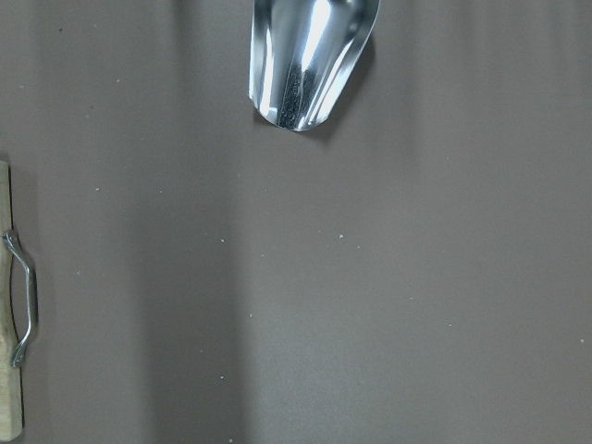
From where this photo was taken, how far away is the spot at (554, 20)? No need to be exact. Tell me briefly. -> Looks like 37 cm.
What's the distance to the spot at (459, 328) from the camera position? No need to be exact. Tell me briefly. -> About 38 cm from the camera.
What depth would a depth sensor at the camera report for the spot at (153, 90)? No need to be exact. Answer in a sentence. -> That's 38 cm.
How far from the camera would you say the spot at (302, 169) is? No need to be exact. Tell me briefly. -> 38 cm, roughly.
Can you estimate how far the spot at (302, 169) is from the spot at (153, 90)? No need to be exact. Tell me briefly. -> 15 cm or so.
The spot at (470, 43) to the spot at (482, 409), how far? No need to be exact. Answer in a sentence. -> It comes to 32 cm.
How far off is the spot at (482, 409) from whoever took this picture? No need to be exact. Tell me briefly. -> 38 cm, roughly.
